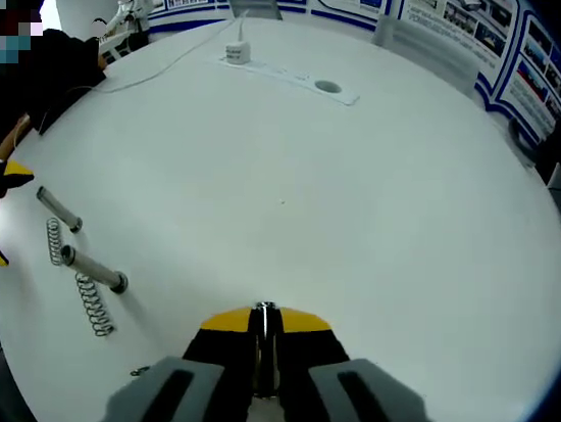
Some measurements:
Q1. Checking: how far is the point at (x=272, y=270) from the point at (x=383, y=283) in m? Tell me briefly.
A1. 0.079 meters

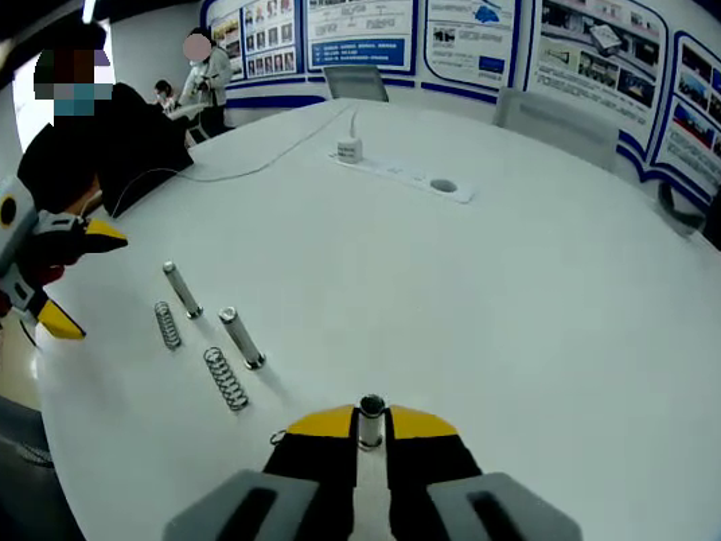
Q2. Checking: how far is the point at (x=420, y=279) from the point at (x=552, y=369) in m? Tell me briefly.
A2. 0.142 meters

